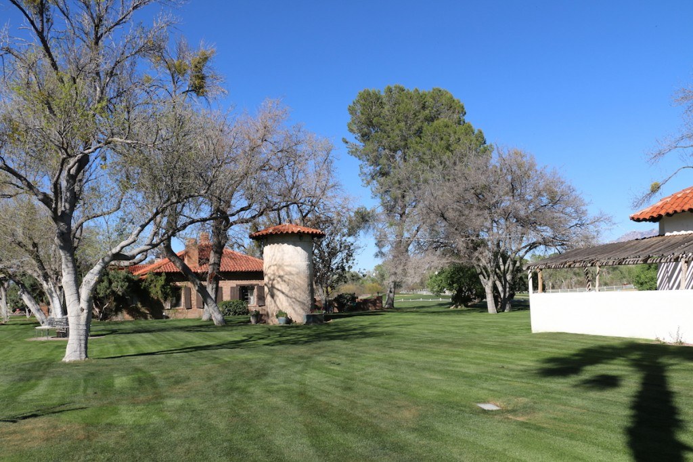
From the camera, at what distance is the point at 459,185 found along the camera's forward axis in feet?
111

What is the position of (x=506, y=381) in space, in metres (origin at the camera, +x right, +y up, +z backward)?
(2.81, -2.65, -9.47)

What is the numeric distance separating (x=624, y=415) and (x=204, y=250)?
3404 cm

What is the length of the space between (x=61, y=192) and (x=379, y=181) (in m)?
32.3

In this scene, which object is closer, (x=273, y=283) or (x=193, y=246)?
(x=273, y=283)

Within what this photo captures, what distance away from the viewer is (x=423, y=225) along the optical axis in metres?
35.8

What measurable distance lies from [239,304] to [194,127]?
26061mm

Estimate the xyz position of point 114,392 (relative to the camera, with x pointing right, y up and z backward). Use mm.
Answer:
(-4137, -2873, -9594)

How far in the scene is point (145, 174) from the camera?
15.1 m

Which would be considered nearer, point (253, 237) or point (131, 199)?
point (131, 199)

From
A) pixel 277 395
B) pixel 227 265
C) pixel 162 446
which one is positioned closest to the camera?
pixel 162 446

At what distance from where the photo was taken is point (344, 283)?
42.1m

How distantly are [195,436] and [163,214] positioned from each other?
9.99m

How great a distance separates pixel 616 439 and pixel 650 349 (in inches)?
340

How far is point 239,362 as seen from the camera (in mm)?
12922

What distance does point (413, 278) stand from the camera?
35.3 metres

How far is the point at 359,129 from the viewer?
48938 millimetres

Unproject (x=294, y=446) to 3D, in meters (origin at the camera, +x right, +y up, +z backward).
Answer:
(-0.59, -2.44, -6.12)

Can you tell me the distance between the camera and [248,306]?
4119cm

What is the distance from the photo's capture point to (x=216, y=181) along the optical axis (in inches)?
666

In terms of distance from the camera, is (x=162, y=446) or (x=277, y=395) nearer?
(x=162, y=446)

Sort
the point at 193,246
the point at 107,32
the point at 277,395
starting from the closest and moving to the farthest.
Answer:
1. the point at 277,395
2. the point at 107,32
3. the point at 193,246

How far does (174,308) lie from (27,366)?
26855 mm
